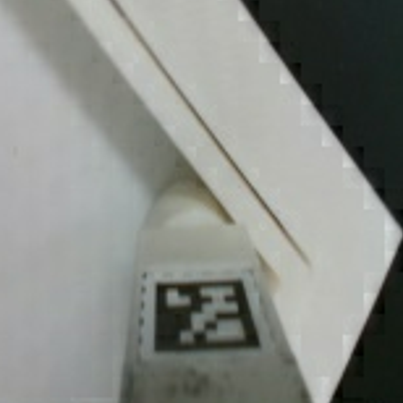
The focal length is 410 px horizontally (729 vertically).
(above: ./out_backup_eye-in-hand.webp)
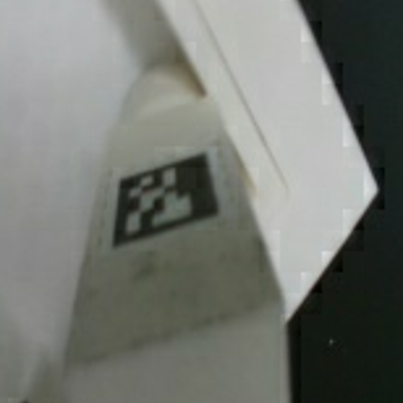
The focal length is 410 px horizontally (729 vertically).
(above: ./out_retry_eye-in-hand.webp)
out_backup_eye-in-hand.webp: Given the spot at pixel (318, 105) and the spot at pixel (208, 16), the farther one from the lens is the spot at pixel (318, 105).
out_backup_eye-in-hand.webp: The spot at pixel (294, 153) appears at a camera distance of 4.8 inches.
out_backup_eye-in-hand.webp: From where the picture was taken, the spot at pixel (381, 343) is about 6.5 inches away.
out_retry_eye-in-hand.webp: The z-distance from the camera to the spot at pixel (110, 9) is 5.3 inches.
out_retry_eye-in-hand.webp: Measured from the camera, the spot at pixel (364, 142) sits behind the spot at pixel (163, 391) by 3.9 inches.
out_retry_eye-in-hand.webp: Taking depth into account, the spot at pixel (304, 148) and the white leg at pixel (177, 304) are 2.9 inches apart.
